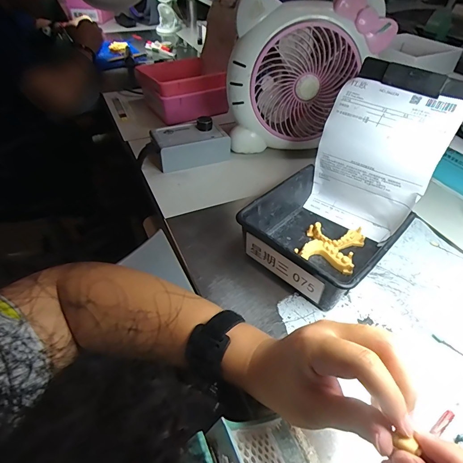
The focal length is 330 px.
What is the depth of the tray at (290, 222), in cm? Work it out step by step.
Endpoints: (271, 189), (374, 267)
Actual span ≈ 17.1 cm
Span in the image = √((374 - 271)² + (267 - 189)²) = 129 px
Distance = focal length × actual span / span in the image = 330 × 17.1 / 129 = 43.7 cm
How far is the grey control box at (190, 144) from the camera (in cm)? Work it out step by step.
Endpoints: (157, 152), (230, 138)
Actual span ≈ 13.9 cm
Span in the image = √((230 - 157)² + (152 - 138)²) = 74 px
Distance = focal length × actual span / span in the image = 330 × 13.9 / 74 = 62.0 cm
